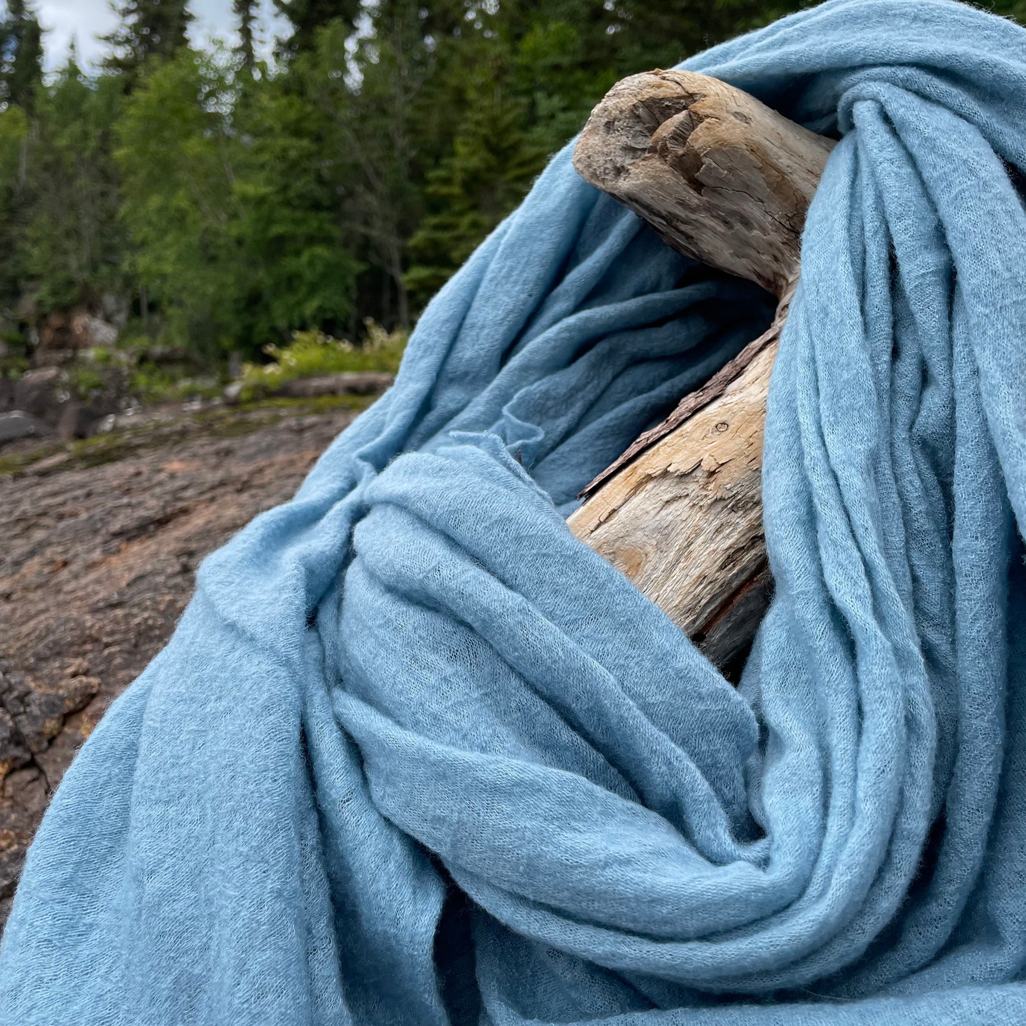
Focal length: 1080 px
Tell me how far into the scene the driftwood log at (x=716, y=428) sits, measured from the camera. A rough figure will do. 568 mm.
Compute the depth of the point at (x=387, y=756) in camera coordinates. A rough figure will do. 514 mm.
Can you estimate how far the driftwood log at (x=716, y=428) is from the point at (x=126, y=725)? A rough figure will do. 339 mm.
What is the distance between the camera and the point at (x=248, y=663)? A rough figure will do. 536 mm.
